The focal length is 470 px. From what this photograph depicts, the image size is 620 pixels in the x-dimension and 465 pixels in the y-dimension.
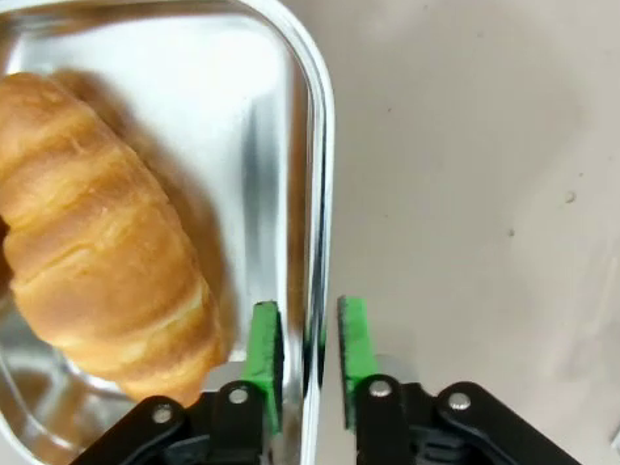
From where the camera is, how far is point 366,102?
0.475 feet

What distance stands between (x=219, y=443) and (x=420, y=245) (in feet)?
0.349

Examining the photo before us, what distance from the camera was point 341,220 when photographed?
0.541 feet

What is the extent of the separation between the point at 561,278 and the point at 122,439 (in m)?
0.167

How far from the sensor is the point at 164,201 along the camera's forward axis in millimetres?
150

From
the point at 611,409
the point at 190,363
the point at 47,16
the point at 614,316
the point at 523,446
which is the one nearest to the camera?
the point at 523,446

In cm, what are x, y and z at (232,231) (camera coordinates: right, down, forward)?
(-2.8, 0.0, 16.9)

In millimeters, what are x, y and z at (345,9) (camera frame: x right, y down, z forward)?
(11, -66, 131)

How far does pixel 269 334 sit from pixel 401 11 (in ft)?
0.332

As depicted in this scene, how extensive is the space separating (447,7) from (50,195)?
13.1 centimetres

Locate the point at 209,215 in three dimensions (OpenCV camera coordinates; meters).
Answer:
(-0.036, -0.006, 0.166)

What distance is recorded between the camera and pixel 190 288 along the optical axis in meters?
0.151

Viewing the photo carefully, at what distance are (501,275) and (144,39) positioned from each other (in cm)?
15.3

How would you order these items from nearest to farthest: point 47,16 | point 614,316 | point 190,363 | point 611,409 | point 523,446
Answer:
1. point 523,446
2. point 47,16
3. point 190,363
4. point 614,316
5. point 611,409

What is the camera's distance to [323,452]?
233mm

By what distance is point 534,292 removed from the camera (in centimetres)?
17.8

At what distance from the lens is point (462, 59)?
0.136 meters

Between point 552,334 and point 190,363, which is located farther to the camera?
point 552,334

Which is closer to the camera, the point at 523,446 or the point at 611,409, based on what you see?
the point at 523,446

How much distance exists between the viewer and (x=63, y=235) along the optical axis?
0.128 m

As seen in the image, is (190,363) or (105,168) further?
(190,363)

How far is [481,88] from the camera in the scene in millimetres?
140

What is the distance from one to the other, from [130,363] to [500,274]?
138 mm
